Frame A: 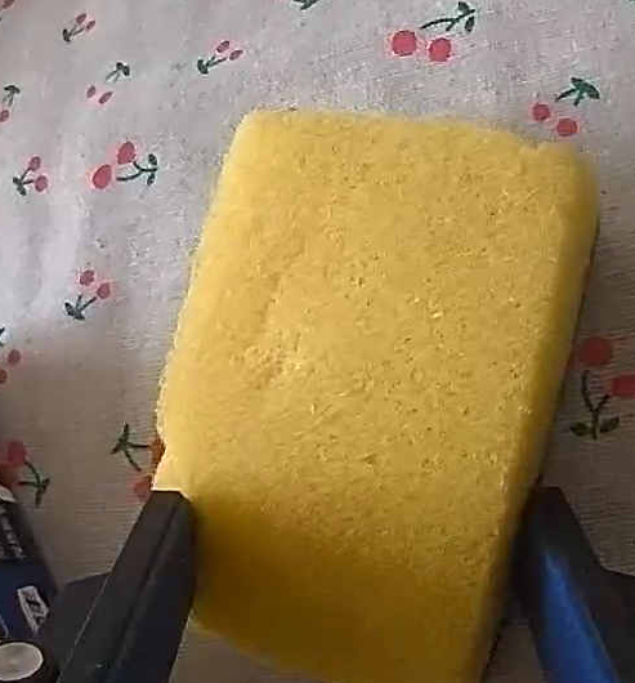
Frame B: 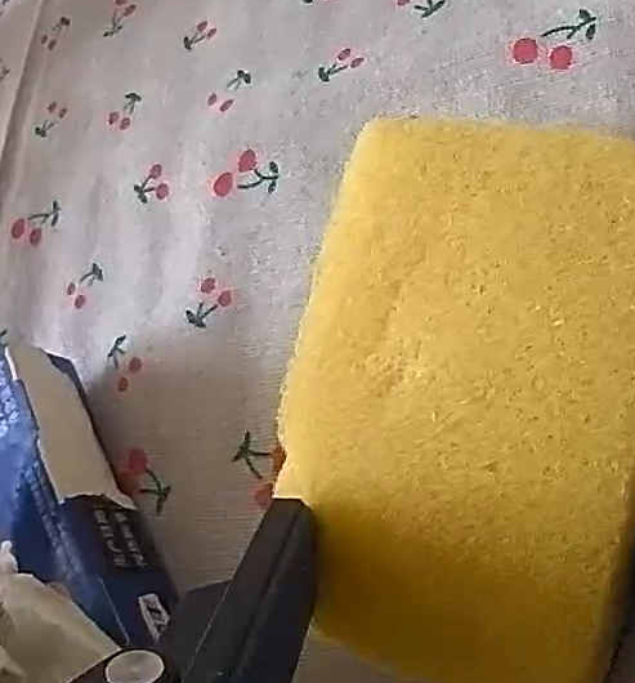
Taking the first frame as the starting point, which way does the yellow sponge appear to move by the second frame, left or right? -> Right.
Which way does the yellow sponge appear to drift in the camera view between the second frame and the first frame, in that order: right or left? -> Left.
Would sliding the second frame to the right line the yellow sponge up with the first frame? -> No.
